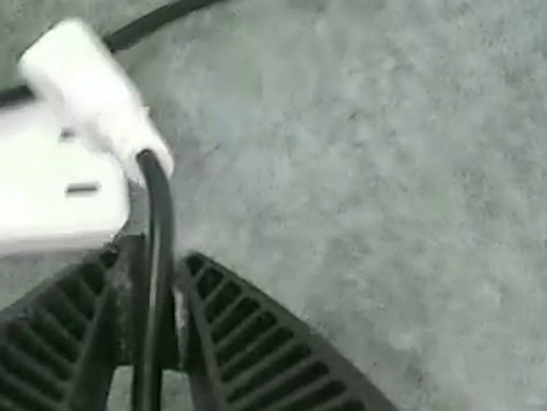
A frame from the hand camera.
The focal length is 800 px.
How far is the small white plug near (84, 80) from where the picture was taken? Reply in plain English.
From the viewpoint of this photo, the small white plug near (84, 80) is 15.5 centimetres away.

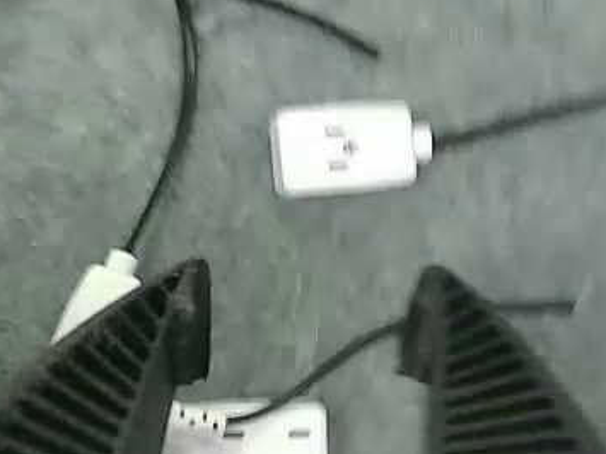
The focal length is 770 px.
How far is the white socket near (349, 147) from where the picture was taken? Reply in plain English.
From the viewpoint of this photo, the white socket near (349, 147) is 27.0 centimetres away.

